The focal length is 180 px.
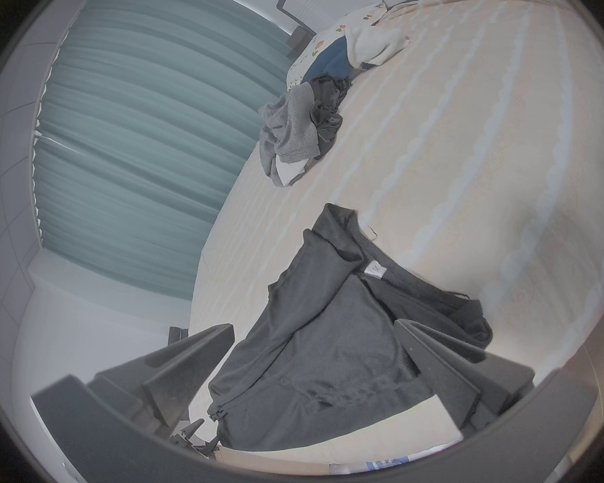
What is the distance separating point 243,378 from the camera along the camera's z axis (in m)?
0.281

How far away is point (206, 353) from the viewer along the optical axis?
0.065 metres

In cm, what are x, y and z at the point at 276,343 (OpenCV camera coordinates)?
(-3.7, 14.7, 23.3)

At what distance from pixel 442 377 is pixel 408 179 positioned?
0.607ft

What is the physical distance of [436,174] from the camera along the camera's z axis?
0.469 feet

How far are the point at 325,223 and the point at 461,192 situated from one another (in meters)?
0.159

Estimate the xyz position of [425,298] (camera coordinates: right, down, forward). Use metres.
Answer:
(0.098, 0.046, 0.119)

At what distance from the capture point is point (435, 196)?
0.456 feet

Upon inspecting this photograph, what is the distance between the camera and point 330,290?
0.186 m

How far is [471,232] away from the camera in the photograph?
106mm

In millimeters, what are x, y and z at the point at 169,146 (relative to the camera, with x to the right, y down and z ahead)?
(-1122, -790, 1159)

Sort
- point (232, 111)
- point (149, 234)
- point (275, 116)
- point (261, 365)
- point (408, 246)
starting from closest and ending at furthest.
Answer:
point (408, 246)
point (261, 365)
point (275, 116)
point (232, 111)
point (149, 234)

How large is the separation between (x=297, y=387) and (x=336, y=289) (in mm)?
129

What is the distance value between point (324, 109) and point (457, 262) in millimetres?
394

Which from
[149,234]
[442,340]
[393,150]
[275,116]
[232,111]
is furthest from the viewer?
[149,234]

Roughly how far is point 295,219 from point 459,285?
27.7 centimetres

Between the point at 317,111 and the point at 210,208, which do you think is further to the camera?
the point at 210,208

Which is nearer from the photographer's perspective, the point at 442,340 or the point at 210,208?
the point at 442,340

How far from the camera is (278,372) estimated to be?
8.50 inches

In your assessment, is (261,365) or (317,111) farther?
(317,111)

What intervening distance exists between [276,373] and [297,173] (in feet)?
1.183

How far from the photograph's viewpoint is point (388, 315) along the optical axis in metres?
0.137

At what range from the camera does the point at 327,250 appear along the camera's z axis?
0.209m
